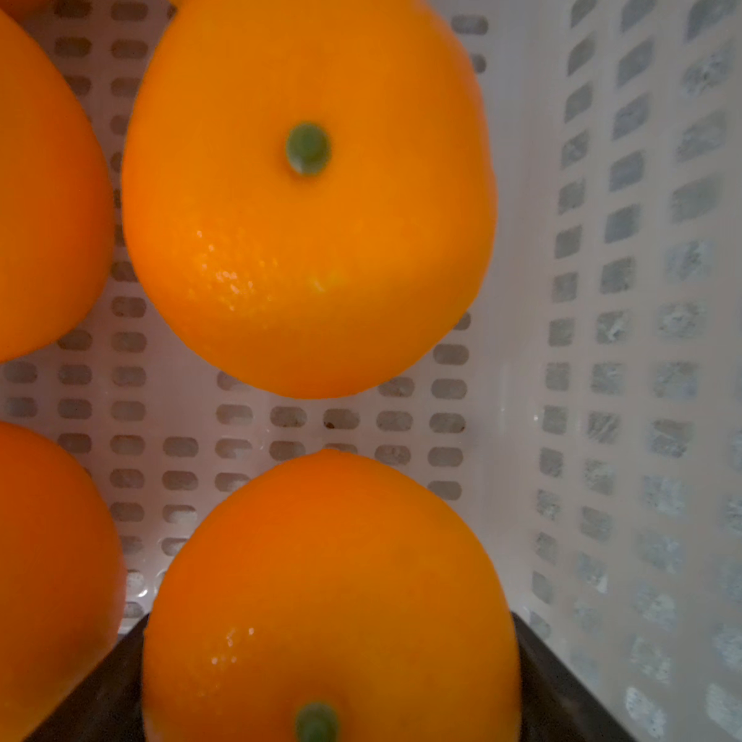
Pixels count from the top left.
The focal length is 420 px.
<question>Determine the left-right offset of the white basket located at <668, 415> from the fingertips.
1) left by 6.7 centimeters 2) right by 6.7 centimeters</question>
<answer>2</answer>
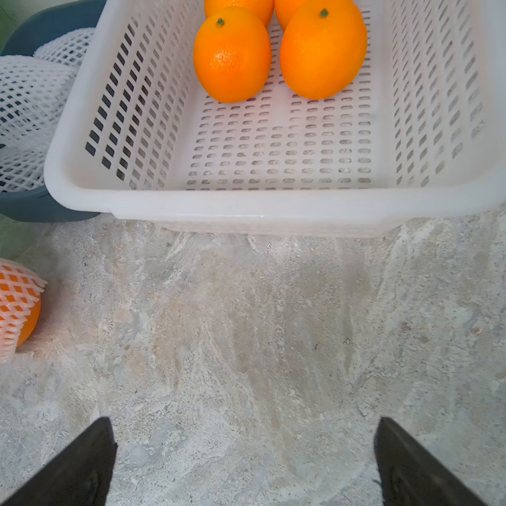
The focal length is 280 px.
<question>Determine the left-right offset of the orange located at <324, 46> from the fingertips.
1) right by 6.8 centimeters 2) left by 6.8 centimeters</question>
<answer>1</answer>
